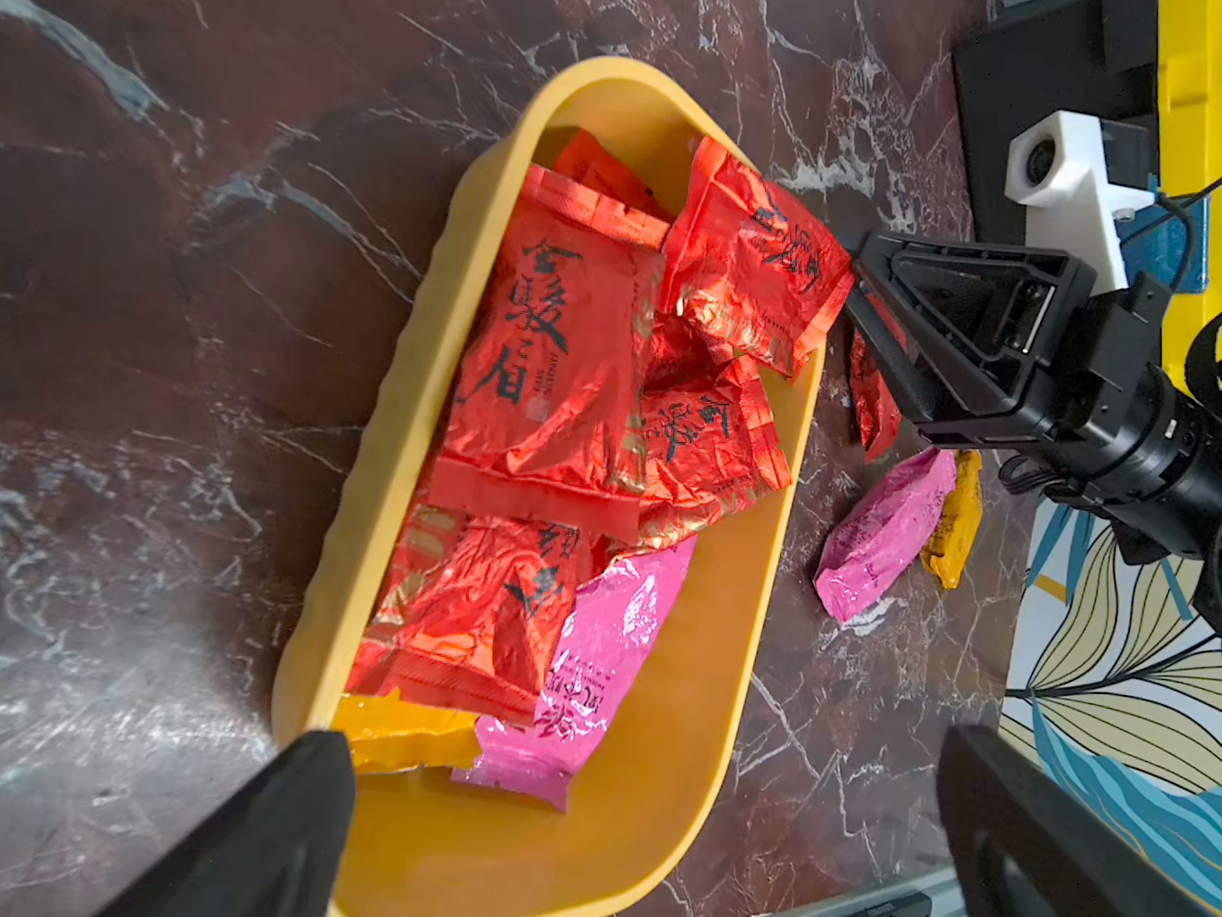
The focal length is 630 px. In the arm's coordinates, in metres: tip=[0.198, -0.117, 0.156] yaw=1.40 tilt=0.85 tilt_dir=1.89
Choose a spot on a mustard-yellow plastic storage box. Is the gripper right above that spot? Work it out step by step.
Mustard-yellow plastic storage box: pixel (469, 869)
Spot straight below the gripper: (398, 592)
Gap right in the image ≈ 0.024 m
Gap up in the image ≈ -0.092 m
Image right, in the arm's axes = (cos(yaw), sin(yaw)) = (cos(1.40), sin(1.40)) = (0.170, 0.985)
Image up, in the arm's axes = (-sin(yaw), cos(yaw)) = (-0.985, 0.170)
Move = gap right · image right + gap up · image up = 0.024 · (0.170, 0.985) + (-0.092) · (-0.985, 0.170) = (0.095, 0.008) m
Target = tip + move = (0.198, -0.117) + (0.095, 0.008) = (0.293, -0.109) m
Distance to move = √(0.095² + 0.008²) = 0.095 m
Lined up (within 0.02 m)? 0.095 ≥ 0.02, so no
